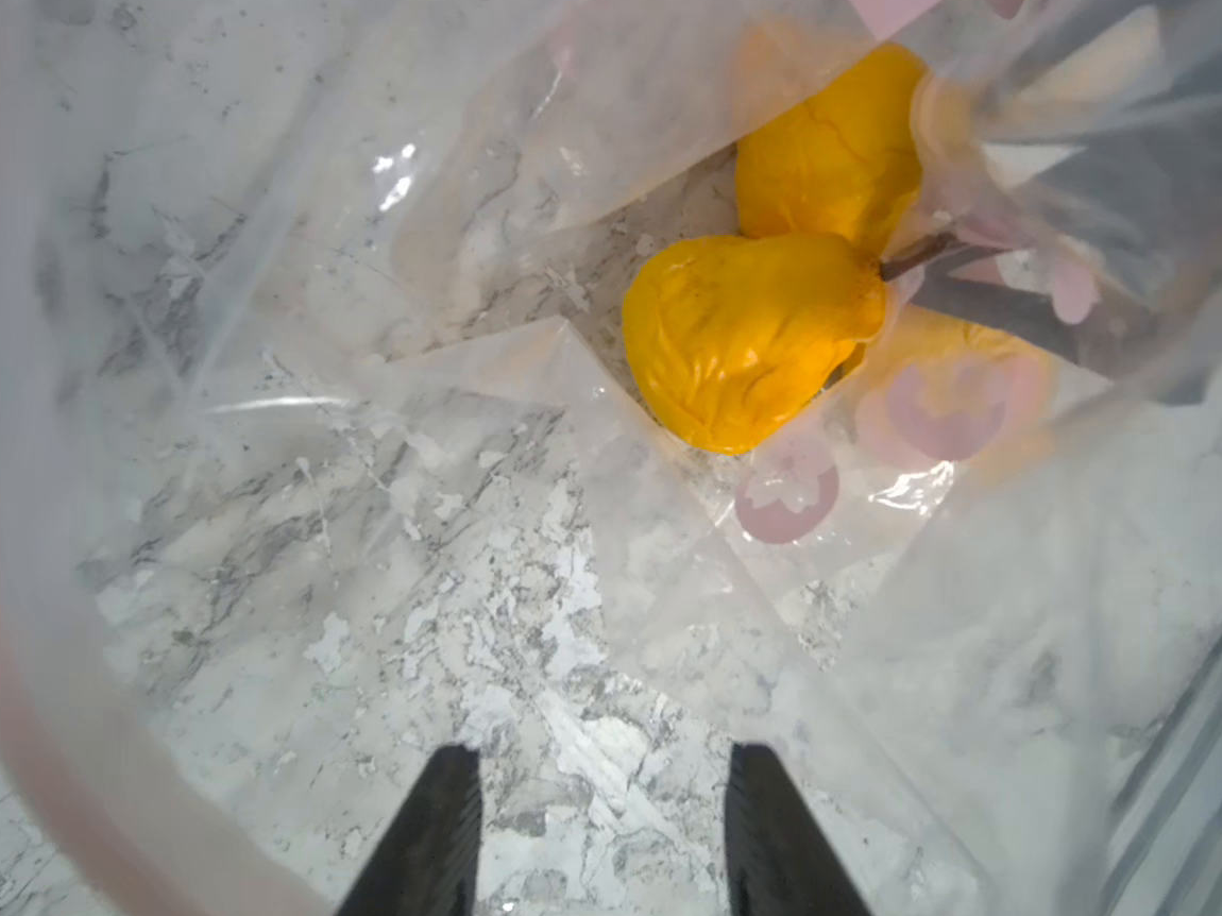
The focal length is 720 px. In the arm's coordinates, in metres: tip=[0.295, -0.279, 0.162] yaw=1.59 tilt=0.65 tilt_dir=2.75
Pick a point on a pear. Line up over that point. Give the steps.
Pear: at (751, 351)
Going straight down, the gripper lands at: (460, 591)
Error right in the image ≈ 0.078 m
Error up in the image ≈ 0.069 m
Image right, in the arm's axes = (cos(yaw), sin(yaw)) = (cos(1.59), sin(1.59)) = (-0.019, 1.000)
Image up, in the arm's axes = (-sin(yaw), cos(yaw)) = (-1.000, -0.019)
Move = error right × image right + error up × image up = 0.078 × (-0.019, 1.000) + 0.069 × (-1.000, -0.019) = (-0.070, 0.077) m
New position = tip + move = (0.295, -0.279) + (-0.070, 0.077) = (0.225, -0.202) m
Distance to move = √((-0.070)² + 0.077²) = 0.104 m
Lined up already (within 0.02 m)? 0.104 ≥ 0.02, so no
